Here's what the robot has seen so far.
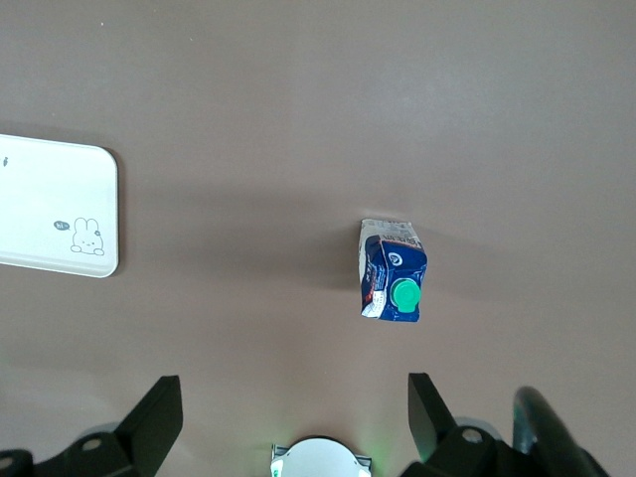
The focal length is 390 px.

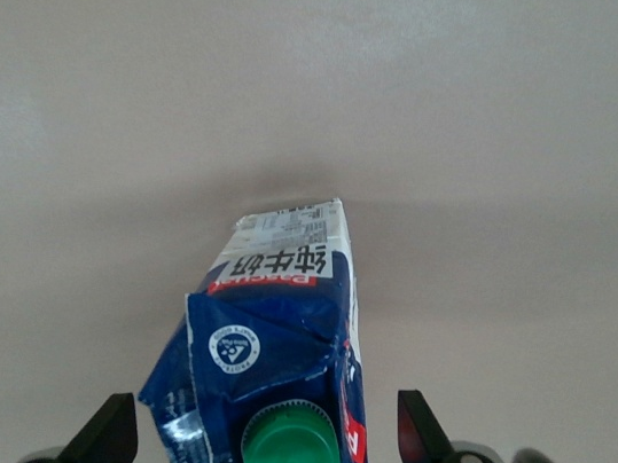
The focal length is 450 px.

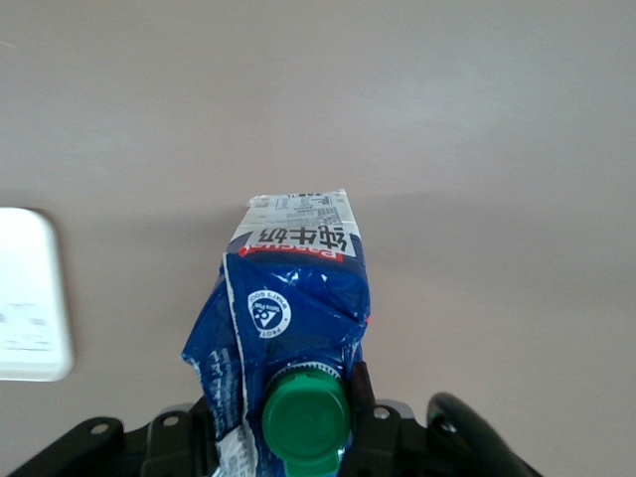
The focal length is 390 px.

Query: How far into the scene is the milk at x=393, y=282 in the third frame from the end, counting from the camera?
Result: It's 0.415 metres away.
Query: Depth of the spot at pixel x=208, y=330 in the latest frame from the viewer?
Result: Roughly 0.134 metres from the viewpoint.
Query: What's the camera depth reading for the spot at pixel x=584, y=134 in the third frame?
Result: It's 0.380 metres away.
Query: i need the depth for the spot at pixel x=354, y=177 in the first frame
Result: Roughly 0.587 metres from the viewpoint.
